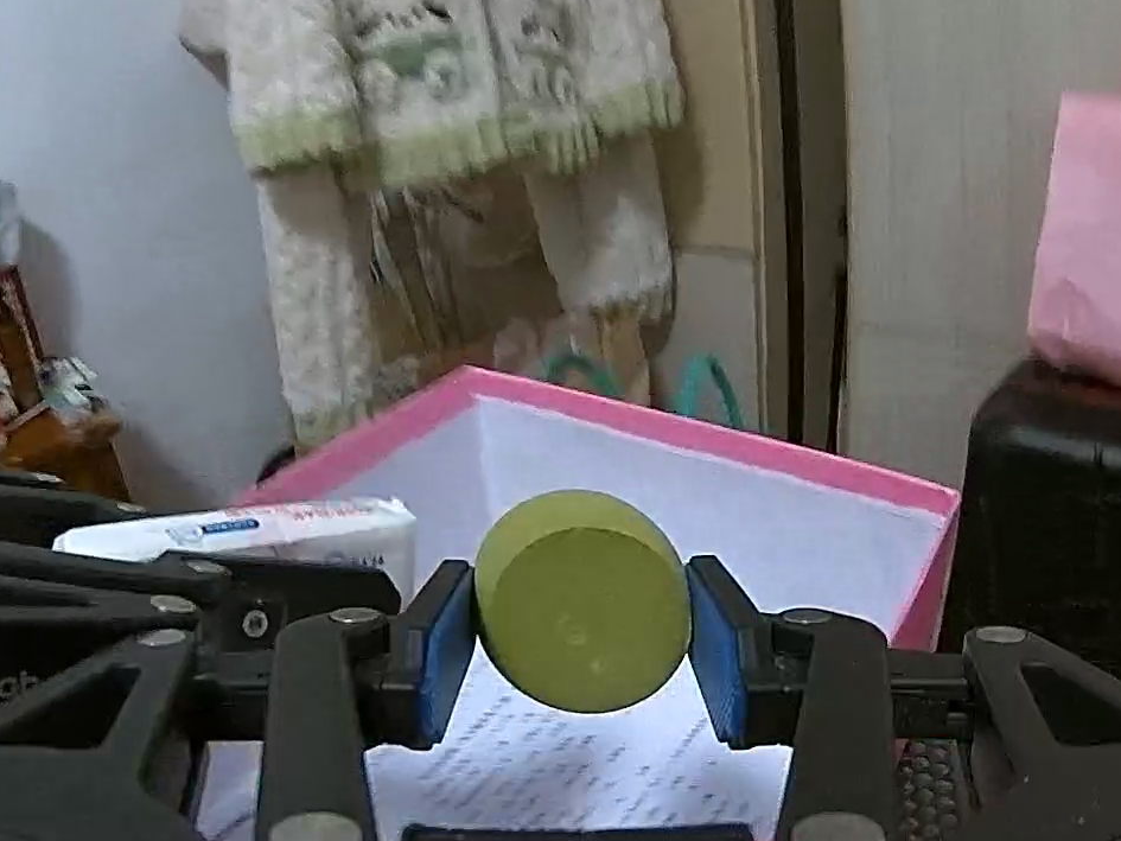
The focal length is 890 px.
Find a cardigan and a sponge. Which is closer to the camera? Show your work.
Cardigan: at (446, 0), depth ~ 88.3 cm
Sponge: at (583, 599), depth ~ 13.1 cm
Comparison: 13.1 < 88.3
Answer: sponge
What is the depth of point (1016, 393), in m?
0.803
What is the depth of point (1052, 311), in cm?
75.0
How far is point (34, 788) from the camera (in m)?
0.056
